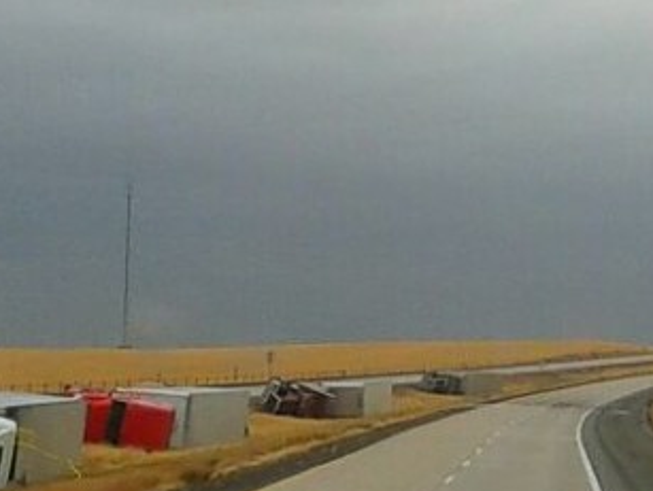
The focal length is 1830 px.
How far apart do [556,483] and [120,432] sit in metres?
18.9

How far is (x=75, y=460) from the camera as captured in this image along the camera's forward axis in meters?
46.5

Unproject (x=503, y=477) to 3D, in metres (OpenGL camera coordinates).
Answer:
(4.01, -5.28, -41.77)

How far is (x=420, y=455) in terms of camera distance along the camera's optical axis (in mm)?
50872

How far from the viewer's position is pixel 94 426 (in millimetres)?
56003

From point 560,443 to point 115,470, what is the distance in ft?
65.8

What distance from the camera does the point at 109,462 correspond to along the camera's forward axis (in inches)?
1985

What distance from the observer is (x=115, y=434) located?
182ft

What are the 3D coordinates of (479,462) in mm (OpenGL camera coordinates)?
(3994, -5672, -47899)

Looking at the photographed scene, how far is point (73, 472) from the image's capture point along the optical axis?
45.6 metres

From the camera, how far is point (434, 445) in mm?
57554

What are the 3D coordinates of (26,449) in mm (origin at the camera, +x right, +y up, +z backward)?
(-7144, -4869, -43086)

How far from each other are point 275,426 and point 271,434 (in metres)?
6.89

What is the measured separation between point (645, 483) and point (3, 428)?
48.5ft

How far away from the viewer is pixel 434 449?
54697mm

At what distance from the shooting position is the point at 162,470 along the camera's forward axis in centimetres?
4406
